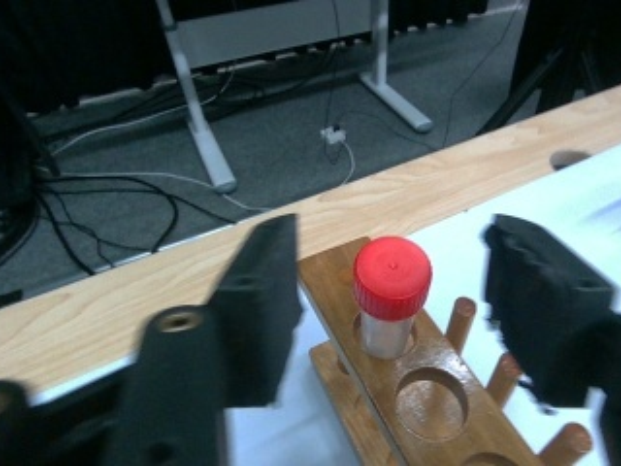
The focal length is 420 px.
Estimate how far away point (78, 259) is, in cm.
112.4
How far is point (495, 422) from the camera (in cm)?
12.7
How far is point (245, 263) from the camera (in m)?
0.082
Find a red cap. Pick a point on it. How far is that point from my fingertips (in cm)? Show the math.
Where the fingertips would meet: pixel (391, 261), depth ≈ 11.4 cm
Red cap: pixel (392, 268), depth ≈ 11.0 cm
Ahead = object depth − fingertip depth = 11.0 − 11.4 = -0.4 cm
Right of the fingertips ≈ 0.0 cm
Down from the fingertips ≈ 0.2 cm
Total distance = √(ahead² + right² + down²) = √((-0.4)² + 0.0² + 0.2²) = 0.4 cm
